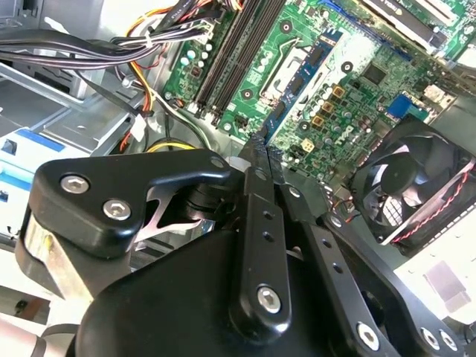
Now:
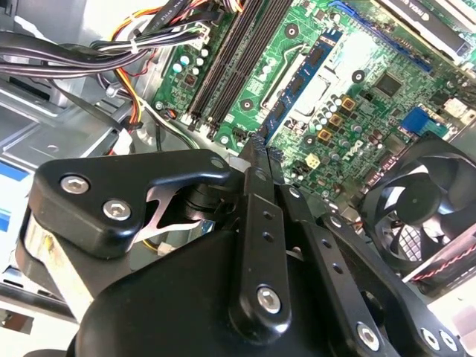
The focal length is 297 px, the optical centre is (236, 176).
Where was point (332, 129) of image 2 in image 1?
[325, 115]
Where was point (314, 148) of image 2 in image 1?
[308, 133]
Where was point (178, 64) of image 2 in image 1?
[185, 58]
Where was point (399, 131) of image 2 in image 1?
[386, 116]
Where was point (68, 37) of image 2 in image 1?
[87, 35]
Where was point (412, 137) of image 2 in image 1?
[397, 121]
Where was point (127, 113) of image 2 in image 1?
[140, 102]
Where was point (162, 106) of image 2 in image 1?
[171, 96]
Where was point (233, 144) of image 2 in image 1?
[235, 131]
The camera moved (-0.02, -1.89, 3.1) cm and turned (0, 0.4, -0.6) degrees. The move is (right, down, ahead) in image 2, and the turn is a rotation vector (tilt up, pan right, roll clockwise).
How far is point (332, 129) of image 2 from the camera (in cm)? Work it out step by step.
Same point in image 1: (325, 115)
Lens distortion: small
Corrected for the turn = (325, 115) rotated by (0, -0.4, 0.6) degrees = (323, 116)
Parallax in y = 116 − 129 = -13 px
Pixels from centre = 116 − 176 = -60 px
Depth = (focal length × move down − pixels from centre × move ahead) / parallax = (297 × (-1.89) − (-60) × 3.1) / (-13) = (-561.33 − (-186)) / (-13) = -375.33 / (-13) = 28.9 cm
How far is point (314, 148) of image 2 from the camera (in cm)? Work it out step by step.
Same point in image 1: (308, 133)
Lens distortion: small
Corrected for the turn = (308, 133) rotated by (0, -0.4, 0.6) degrees = (306, 134)
Parallax in y = 134 − 148 = -14 px
Pixels from centre = 134 − 176 = -42 px
Depth = (focal length × move down − pixels from centre × move ahead) / parallax = (297 × (-1.89) − (-42) × 3.1) / (-14) = (-561.33 − (-130.2)) / (-14) = -431.13 / (-14) = 30.8 cm
